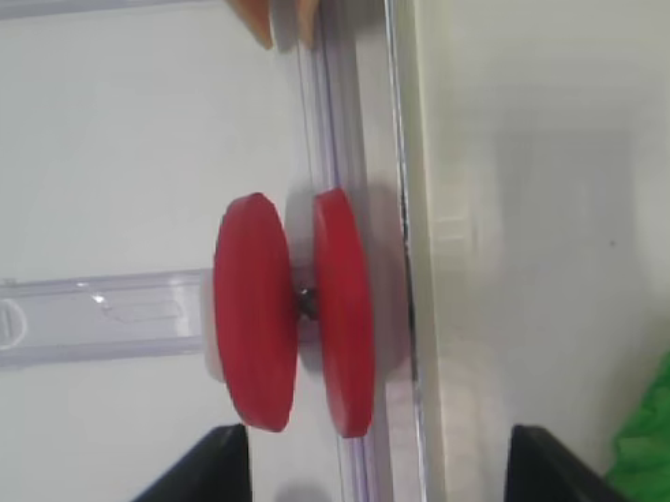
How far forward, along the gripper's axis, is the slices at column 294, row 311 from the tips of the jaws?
Around 13.5 centimetres.
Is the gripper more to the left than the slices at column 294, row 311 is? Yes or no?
No.
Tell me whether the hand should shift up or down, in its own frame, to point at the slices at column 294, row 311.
Down.
